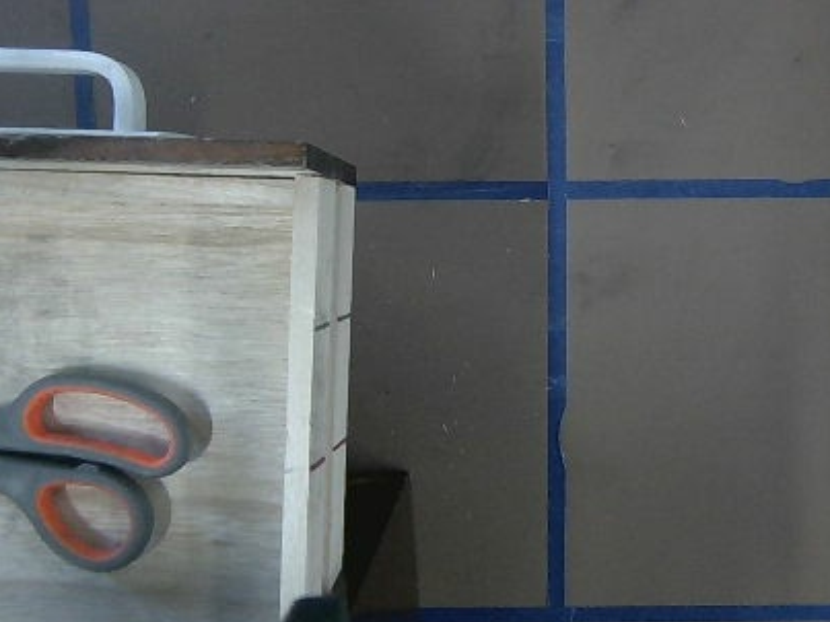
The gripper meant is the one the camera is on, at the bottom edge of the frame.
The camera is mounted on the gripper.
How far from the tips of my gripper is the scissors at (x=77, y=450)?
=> 30.3 cm
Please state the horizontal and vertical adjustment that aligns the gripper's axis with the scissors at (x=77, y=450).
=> left: 20.8 cm; down: 4.0 cm
